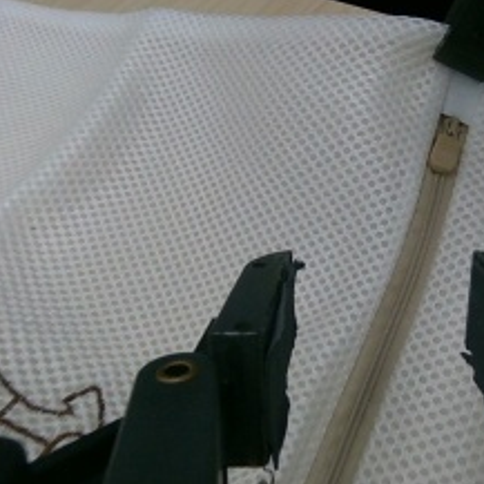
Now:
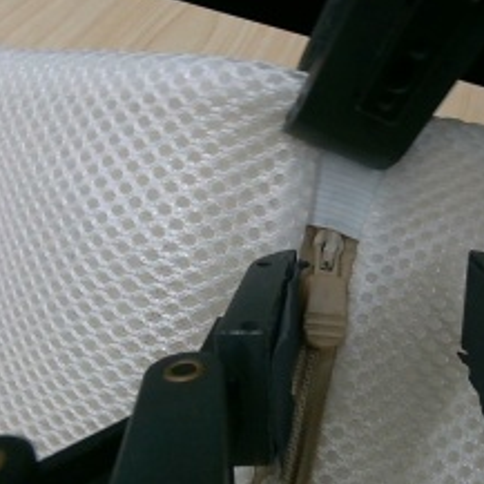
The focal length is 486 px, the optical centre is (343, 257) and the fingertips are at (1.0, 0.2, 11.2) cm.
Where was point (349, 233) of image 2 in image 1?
[463, 119]
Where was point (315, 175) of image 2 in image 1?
[445, 83]
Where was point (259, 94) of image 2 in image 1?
[423, 35]
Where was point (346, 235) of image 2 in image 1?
[462, 121]
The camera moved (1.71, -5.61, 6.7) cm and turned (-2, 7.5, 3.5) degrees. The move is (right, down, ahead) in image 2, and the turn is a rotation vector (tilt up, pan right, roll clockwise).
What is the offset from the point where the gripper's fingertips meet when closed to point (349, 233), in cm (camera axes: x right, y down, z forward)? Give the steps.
Same point in image 1: (463, 119)
Lens distortion: small
Without the rotation = (463, 119) rotated by (2, -7.5, -3.5) degrees = (389, 99)
Disparity in y = 99 - 233 = -134 px
Pixels from centre = 99 - 257 = -158 px
Depth = (focal length * move down - pixels from centre * move ahead) / disparity = (486 * (-5.61) - (-158) * 6.7) / (-134) = (-2726.46 - (-1058.6)) / (-134) = -1667.86 / (-134) = 12.4 cm
Right of the camera = (x - centre x) * depth / focal length = (349 - 343) * 12.4 / 486 = 0.2 cm
Down from the camera = (y - centre y) * depth / focal length = (233 - 257) * 12.4 / 486 = -0.6 cm
Offset = (right, down, depth) - fingertips = (0.2, -0.6, 12.4) - (1.0, 0.2, 11.2) = (-0.8, -0.8, 1.2) cm
Between the fingers? no
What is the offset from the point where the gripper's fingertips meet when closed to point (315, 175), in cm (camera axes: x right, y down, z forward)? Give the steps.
Same point in image 1: (445, 83)
Lens distortion: small
Without the rotation = (445, 83) rotated by (2, -7.5, -3.5) degrees = (370, 63)
Disparity in y = 63 - 175 = -112 px
Pixels from centre = 63 - 257 = -194 px
Depth = (focal length * move down - pixels from centre * move ahead) / disparity = (486 * (-5.61) - (-194) * 6.7) / (-112) = (-2726.46 - (-1299.8)) / (-112) = -1426.66 / (-112) = 12.7 cm
Right of the camera = (x - centre x) * depth / focal length = (315 - 343) * 12.7 / 486 = -0.7 cm
Down from the camera = (y - centre y) * depth / focal length = (175 - 257) * 12.7 / 486 = -2.1 cm
Offset = (right, down, depth) - fingertips = (-0.7, -2.1, 12.7) - (1.0, 0.2, 11.2) = (-1.7, -2.3, 1.5) cm
Between the fingers? no
